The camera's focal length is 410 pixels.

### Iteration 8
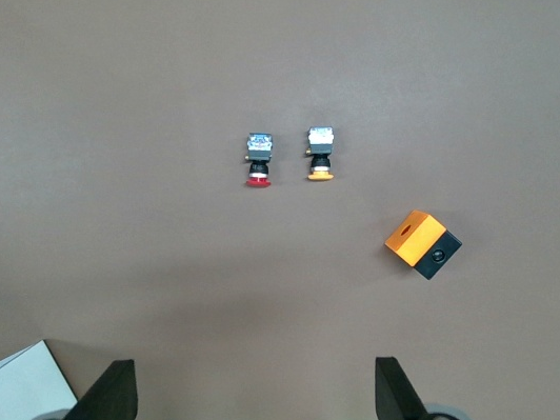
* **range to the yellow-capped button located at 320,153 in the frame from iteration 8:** 608 mm.

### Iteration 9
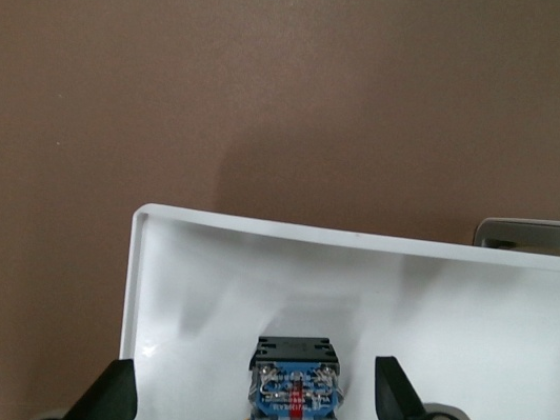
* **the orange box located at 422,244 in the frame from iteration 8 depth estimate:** 566 mm.
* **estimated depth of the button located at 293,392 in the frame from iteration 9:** 157 mm.
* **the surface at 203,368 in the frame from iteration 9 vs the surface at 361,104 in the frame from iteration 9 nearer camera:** The surface at 203,368 in the frame from iteration 9.
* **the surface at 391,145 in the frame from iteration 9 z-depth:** 262 mm.
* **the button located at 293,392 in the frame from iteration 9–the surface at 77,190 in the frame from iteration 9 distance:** 186 mm.
